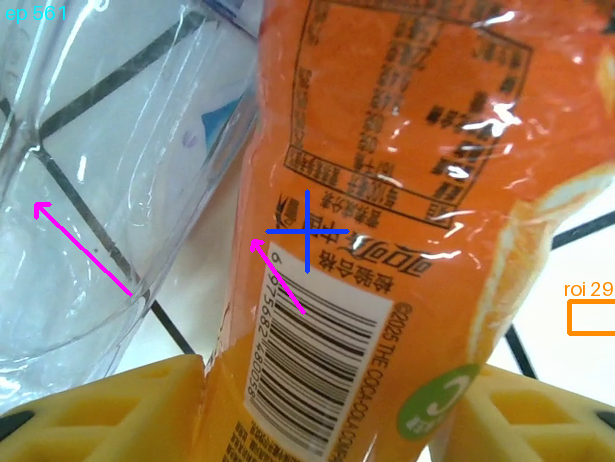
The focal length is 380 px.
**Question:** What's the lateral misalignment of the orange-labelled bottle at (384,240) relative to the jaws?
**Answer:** Right: 1.0 centimeters

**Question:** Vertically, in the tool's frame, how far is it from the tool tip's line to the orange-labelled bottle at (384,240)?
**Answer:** Up: 4.8 centimeters

